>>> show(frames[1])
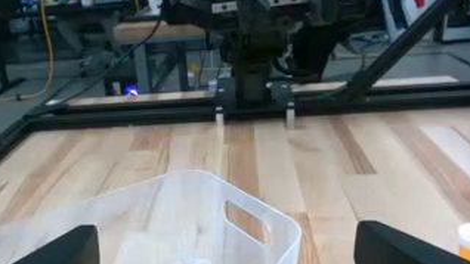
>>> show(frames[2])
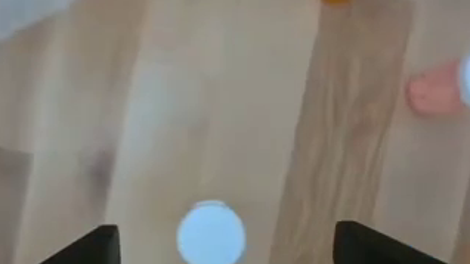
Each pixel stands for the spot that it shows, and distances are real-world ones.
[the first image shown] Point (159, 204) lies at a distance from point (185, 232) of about 4.8 cm.
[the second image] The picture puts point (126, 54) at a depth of 24.1 cm.
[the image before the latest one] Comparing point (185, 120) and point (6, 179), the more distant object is point (185, 120).
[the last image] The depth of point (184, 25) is 24.4 cm.
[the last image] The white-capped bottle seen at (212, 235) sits 17.7 cm from the camera.
